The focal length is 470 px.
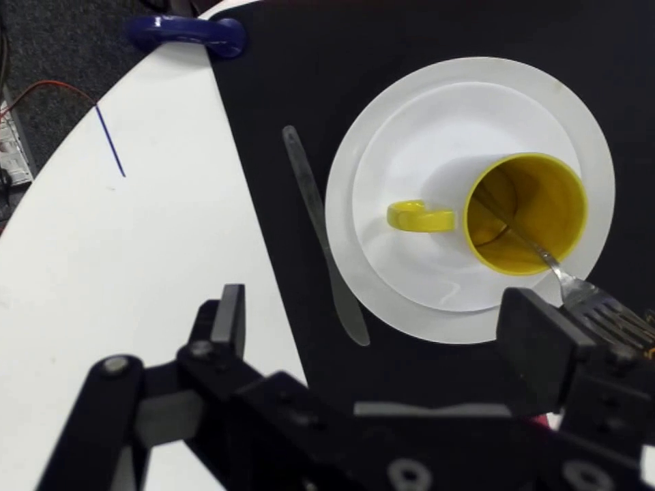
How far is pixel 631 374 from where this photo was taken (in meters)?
0.12

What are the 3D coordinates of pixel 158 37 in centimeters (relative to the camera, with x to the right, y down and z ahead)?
(-13.4, -16.6, 35.9)

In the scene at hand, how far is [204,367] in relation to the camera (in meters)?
0.11

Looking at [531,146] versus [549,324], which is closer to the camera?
[549,324]

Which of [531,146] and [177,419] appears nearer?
[177,419]

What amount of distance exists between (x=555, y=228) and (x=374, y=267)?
0.14 meters

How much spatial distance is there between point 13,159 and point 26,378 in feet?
2.87

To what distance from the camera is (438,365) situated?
1.515 feet

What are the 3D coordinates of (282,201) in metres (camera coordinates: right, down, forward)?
(-0.041, -0.040, 0.417)

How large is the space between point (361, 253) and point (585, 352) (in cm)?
29.1

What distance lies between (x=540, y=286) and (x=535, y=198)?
0.09 m

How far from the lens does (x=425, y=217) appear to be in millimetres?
331

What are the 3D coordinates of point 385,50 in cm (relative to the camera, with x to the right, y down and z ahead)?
(4.7, -16.4, 39.8)

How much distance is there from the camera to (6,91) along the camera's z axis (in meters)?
1.04

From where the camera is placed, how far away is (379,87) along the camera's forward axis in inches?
15.91

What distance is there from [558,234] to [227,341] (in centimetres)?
30.1

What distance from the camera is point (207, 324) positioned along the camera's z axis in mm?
129

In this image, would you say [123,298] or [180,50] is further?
[123,298]

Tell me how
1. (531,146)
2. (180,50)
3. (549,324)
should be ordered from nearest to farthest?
(549,324), (180,50), (531,146)

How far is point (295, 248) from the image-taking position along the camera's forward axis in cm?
42.8

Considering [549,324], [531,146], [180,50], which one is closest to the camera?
[549,324]

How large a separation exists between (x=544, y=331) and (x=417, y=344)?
12.78 inches

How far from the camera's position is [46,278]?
0.41m
